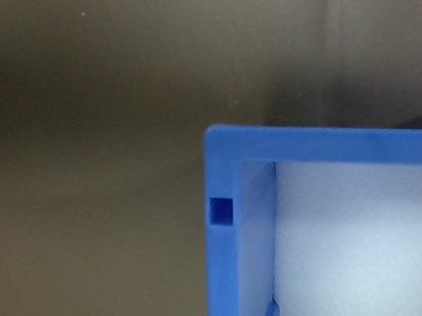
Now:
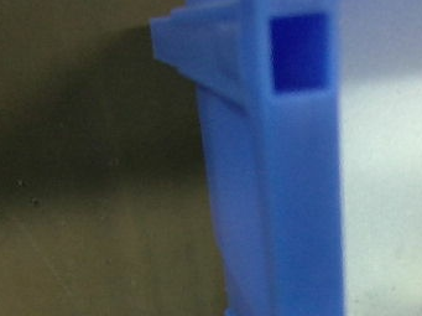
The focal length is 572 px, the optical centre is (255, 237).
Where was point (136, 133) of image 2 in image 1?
out of view
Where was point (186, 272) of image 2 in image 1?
out of view
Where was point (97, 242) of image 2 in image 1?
out of view
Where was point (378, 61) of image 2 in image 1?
out of view
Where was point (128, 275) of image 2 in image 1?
out of view
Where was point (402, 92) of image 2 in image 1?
out of view
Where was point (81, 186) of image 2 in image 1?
out of view
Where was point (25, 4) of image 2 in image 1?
out of view
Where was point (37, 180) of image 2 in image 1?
out of view
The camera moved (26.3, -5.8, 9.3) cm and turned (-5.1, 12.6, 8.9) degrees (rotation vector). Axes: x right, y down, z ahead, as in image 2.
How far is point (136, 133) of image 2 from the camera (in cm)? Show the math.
Match in image 1: out of view, so can't triangulate
Estimated depth ≈ 25.1 cm
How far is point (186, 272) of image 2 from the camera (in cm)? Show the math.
Match in image 1: out of view, so can't triangulate
Estimated depth ≈ 27.6 cm
